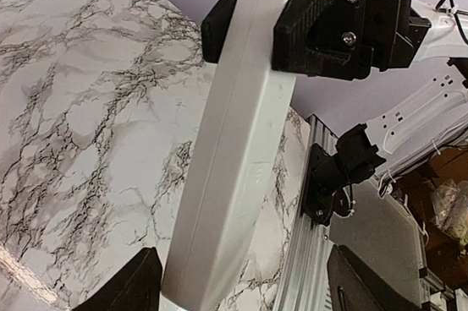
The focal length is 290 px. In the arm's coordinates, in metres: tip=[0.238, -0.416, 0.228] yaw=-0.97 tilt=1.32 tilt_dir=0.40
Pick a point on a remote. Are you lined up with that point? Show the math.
Remote: at (245, 126)
Spot straight below the gripper: (236, 266)
Gap right in the picture ≈ -0.024 m (as if seen from straight overhead; perspective puts the point's pixel right of the landing spot)
Gap up in the picture ≈ 0.030 m
Picture right, in the arm's axes = (cos(yaw), sin(yaw)) = (cos(-0.97), sin(-0.97)) = (0.565, -0.825)
Picture up, in the arm's axes = (-sin(yaw), cos(yaw)) = (0.825, 0.565)
Move = gap right × picture right + gap up × picture up = -0.024 × (0.565, -0.825) + 0.030 × (0.825, 0.565) = (0.011, 0.037) m
Target = tip + move = (0.238, -0.416) + (0.011, 0.037) = (0.249, -0.379) m
Distance to move = √(0.011² + 0.037²) = 0.039 m
Lined up (within 0.02 m)? 0.039 ≥ 0.02, so no
